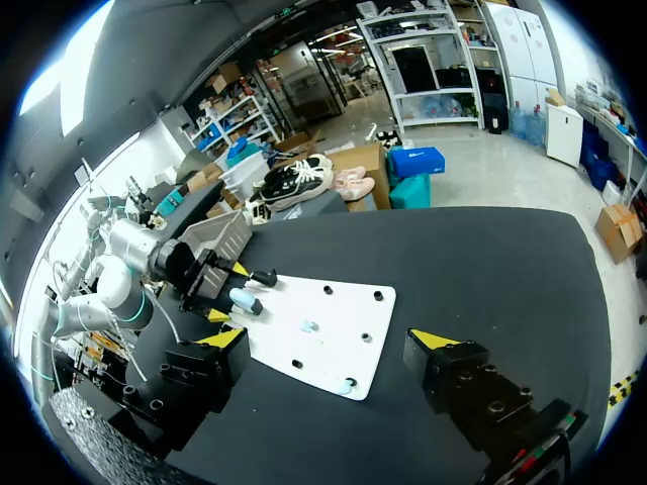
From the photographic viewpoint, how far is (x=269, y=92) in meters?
2.507

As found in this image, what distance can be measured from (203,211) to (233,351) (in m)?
1.514

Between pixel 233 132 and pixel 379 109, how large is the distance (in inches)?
118.31

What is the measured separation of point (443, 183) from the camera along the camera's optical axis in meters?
1.539

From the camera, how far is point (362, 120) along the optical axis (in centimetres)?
343.9

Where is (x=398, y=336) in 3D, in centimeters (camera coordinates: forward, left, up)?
(24.5, -8.9, -10.5)

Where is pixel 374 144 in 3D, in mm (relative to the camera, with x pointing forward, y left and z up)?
(1234, -302, 707)

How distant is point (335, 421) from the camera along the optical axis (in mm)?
199

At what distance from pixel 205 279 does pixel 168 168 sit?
4.849m

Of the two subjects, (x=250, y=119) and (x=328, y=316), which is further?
(x=250, y=119)

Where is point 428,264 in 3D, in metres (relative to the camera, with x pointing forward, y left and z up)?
(0.295, -0.150, -0.016)

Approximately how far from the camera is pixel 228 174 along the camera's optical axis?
1592 millimetres

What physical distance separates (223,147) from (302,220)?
4.416 m

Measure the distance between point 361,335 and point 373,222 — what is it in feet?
0.749

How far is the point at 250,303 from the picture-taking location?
318 mm

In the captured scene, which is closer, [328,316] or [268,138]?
[328,316]

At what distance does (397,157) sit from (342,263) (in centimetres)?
110.8

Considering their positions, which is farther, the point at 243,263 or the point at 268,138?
the point at 268,138

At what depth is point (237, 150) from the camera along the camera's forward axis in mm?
2260

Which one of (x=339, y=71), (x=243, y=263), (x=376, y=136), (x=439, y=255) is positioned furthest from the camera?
(x=339, y=71)

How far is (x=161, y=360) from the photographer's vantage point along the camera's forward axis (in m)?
0.385

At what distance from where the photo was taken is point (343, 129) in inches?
133.80

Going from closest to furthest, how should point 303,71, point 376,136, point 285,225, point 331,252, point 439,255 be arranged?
point 439,255
point 331,252
point 285,225
point 376,136
point 303,71
